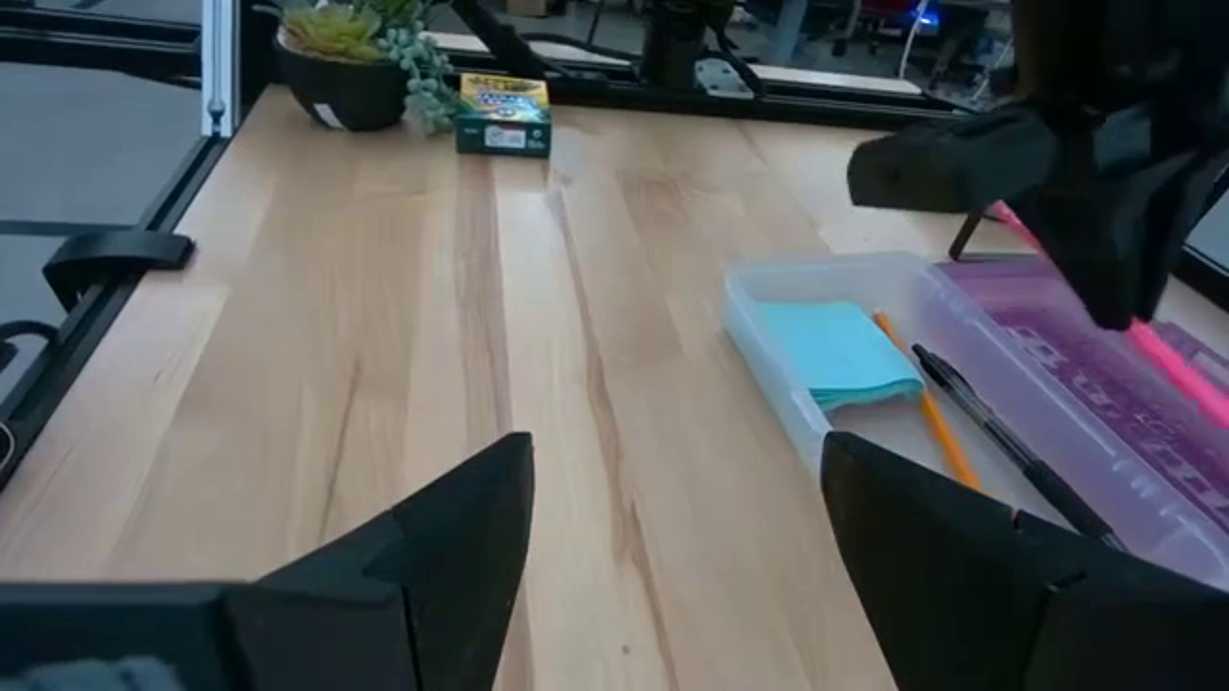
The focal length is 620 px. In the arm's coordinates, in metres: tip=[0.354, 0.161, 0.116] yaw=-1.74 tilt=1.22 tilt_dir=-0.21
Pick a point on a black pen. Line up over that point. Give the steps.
Black pen: pixel (1051, 486)
Going straight down, the gripper lands: below the image
Gap right in the image ≈ 0.201 m
Gap up in the image ≈ 0.100 m
Image right, in the arm's axes = (cos(yaw), sin(yaw)) = (cos(-1.74), sin(-1.74)) = (-0.168, -0.986)
Image up, in the arm's axes = (-sin(yaw), cos(yaw)) = (0.986, -0.168)
Move = gap right × image right + gap up × image up = 0.201 × (-0.168, -0.986) + 0.100 × (0.986, -0.168) = (0.065, -0.215) m
Goal = tip + move = (0.354, 0.161) + (0.065, -0.215) = (0.419, -0.054) m
Distance to move = √(0.065² + (-0.215)²) = 0.225 m
Lined up already (within 0.02 m)? 0.225 ≥ 0.02, so no
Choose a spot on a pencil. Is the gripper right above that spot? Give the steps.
Pencil: pixel (945, 438)
Going straight down, the gripper lands: below the image
Gap right in the image ≈ 0.163 m
Gap up in the image ≈ 0.128 m
Image right, in the arm's axes = (cos(yaw), sin(yaw)) = (cos(-1.74), sin(-1.74)) = (-0.168, -0.986)
Image up, in the arm's axes = (-sin(yaw), cos(yaw)) = (0.986, -0.168)
Move = gap right × image right + gap up × image up = 0.163 × (-0.168, -0.986) + 0.128 × (0.986, -0.168) = (0.099, -0.182) m
Goal = tip + move = (0.354, 0.161) + (0.099, -0.182) = (0.453, -0.021) m
Distance to move = √(0.099² + (-0.182)²) = 0.207 m
Lined up (within 0.02 m)? 0.207 ≥ 0.02, so no
